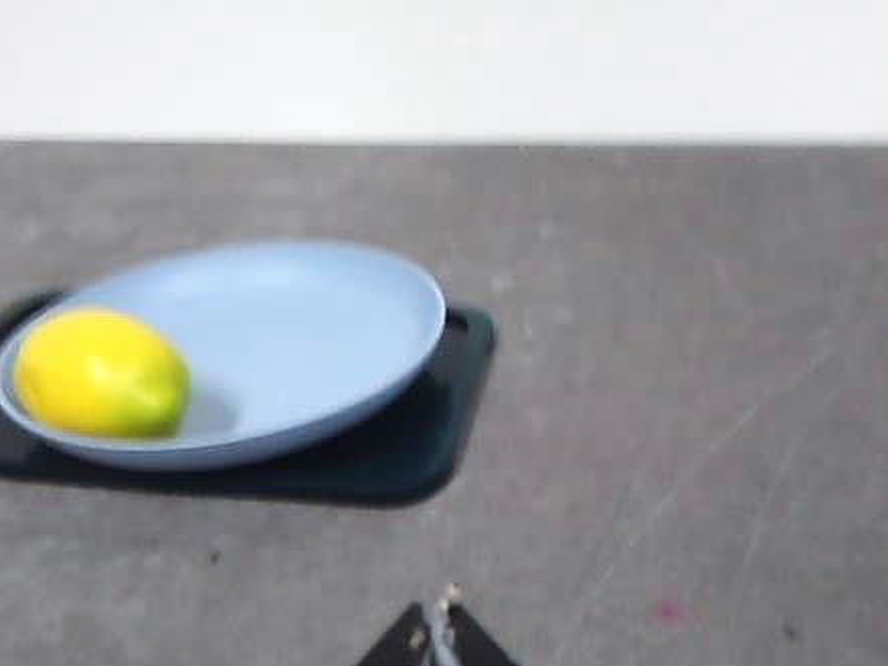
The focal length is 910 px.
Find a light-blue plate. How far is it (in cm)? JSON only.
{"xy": [300, 337], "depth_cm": 44.7}
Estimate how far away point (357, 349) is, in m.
0.43
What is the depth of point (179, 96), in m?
0.78
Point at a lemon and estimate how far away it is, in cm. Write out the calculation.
Position in the image: (98, 373)
Endpoints: (91, 434), (112, 311)
Size in pixels = √((112 − 91)² + (434 − 311)²) = 125 px
True size ≈ 5.2 cm
Distance from the camera = focal length × true size / size in pixels = 910 × 5.2 / 125 = 37.9 cm
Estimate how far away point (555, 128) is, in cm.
73.9
